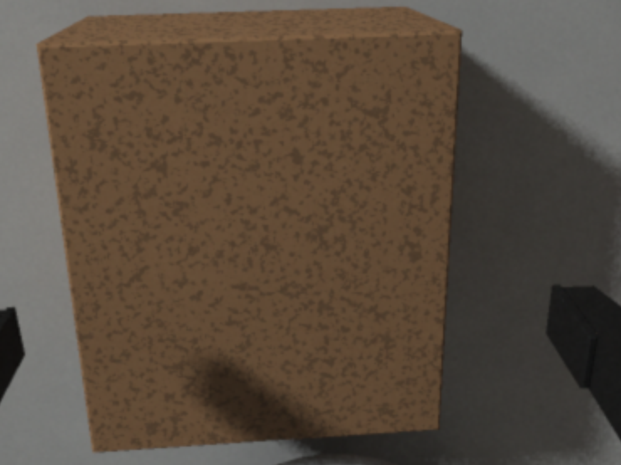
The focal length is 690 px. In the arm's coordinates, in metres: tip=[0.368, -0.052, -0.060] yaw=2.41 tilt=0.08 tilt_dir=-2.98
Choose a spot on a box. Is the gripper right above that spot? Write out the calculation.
Box: pixel (255, 220)
Where the gripper would land: (277, 255)
Gap right in the picture: about -0.005 m
Gap up in the picture: about 0.009 m
Picture right, in the arm's axes = (cos(yaw), sin(yaw)) = (cos(2.41), sin(2.41)) = (-0.744, 0.668)
Picture up, in the arm's axes = (-sin(yaw), cos(yaw)) = (-0.668, -0.744)
Move = gap right * picture right + gap up * picture up = -0.005 * (-0.744, 0.668) + 0.009 * (-0.668, -0.744) = (-0.002, -0.010) m
Target = tip + move = (0.368, -0.052) + (-0.002, -0.010) = (0.366, -0.062) m
Distance to move = sqrt((-0.002)^2 + (-0.010)^2) = 0.010 m
Lined up (within 0.02 m)? 0.010 < 0.02, so yes
